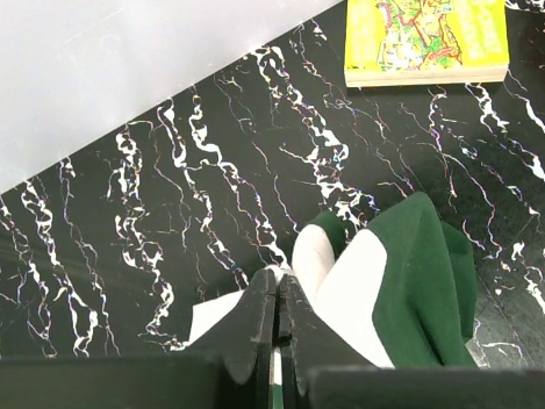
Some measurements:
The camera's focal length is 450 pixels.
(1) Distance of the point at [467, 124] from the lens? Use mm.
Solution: 559 mm.
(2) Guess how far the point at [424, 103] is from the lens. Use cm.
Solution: 58.0 cm.
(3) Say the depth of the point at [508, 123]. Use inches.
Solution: 21.6 in.
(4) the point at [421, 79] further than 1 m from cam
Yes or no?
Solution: No.
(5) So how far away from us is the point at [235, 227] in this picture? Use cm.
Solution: 58.6 cm.
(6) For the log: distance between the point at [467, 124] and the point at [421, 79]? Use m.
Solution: 0.083 m.
